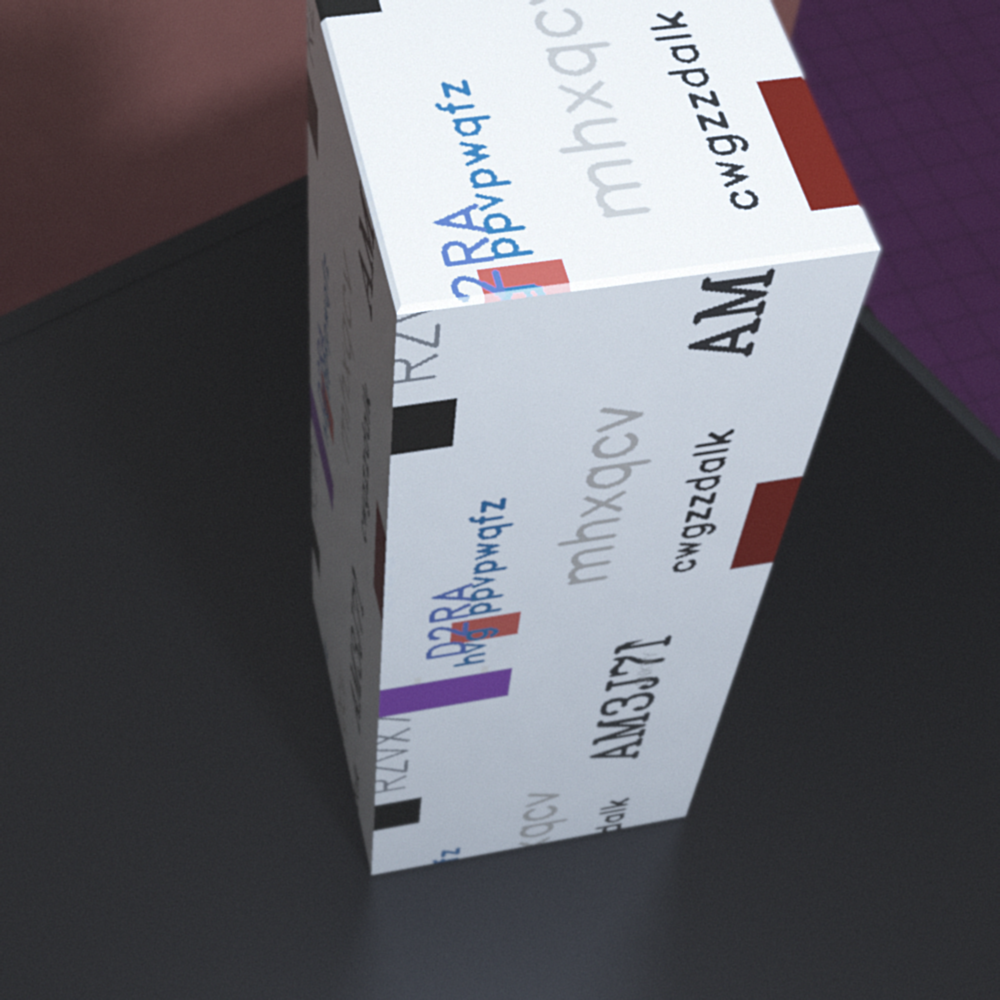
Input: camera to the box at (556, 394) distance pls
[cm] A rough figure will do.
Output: approximately 30 centimeters
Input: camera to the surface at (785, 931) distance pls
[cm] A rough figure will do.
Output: approximately 43 centimeters
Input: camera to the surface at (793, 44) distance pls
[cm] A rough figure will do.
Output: approximately 228 centimeters
